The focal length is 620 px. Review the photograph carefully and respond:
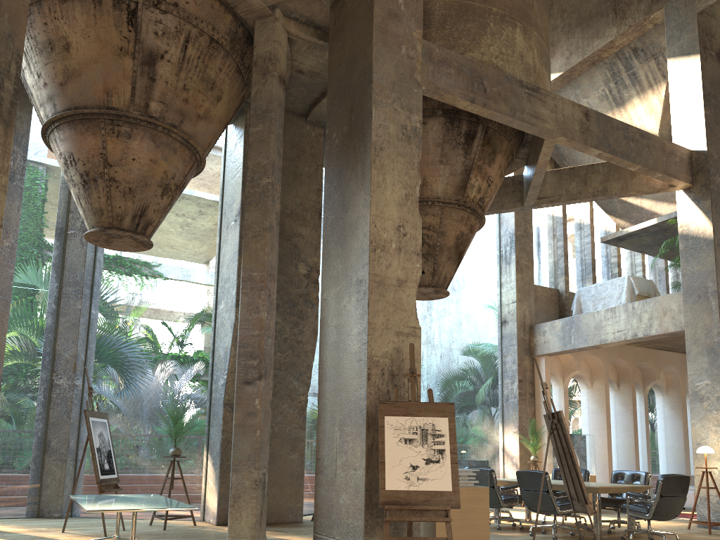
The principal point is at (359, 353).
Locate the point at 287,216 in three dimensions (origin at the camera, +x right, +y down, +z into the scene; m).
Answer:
(-1.13, -2.13, 9.63)

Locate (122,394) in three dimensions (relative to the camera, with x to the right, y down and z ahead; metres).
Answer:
(-14.74, 2.56, 38.38)

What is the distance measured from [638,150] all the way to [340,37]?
5.43 metres

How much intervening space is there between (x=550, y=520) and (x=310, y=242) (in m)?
6.18

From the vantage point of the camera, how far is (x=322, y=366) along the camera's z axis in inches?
266

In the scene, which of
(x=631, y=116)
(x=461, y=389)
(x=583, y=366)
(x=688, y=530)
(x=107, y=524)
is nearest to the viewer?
(x=107, y=524)

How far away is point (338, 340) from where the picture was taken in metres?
6.48

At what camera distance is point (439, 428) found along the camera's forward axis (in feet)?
18.2

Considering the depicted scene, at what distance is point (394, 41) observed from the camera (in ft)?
21.6

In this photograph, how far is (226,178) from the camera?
10.1m

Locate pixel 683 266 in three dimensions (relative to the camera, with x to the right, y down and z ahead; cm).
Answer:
(554, -150, 1057)

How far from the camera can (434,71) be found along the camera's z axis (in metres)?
7.98

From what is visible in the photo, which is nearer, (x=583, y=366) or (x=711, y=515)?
(x=711, y=515)

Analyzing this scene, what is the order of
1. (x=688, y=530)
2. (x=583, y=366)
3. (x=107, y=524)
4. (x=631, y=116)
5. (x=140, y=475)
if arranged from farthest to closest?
(x=140, y=475) > (x=583, y=366) > (x=631, y=116) > (x=688, y=530) > (x=107, y=524)

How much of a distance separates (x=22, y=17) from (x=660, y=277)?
15.8 meters

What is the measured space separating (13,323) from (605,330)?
34205 millimetres

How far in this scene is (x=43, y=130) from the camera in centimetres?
754

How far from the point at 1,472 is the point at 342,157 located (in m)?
37.6

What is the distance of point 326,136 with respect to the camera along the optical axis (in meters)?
7.27

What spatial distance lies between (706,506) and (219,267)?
868 centimetres

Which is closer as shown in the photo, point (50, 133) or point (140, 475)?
point (50, 133)

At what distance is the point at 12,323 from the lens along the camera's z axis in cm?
3573

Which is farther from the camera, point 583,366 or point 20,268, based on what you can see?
point 20,268
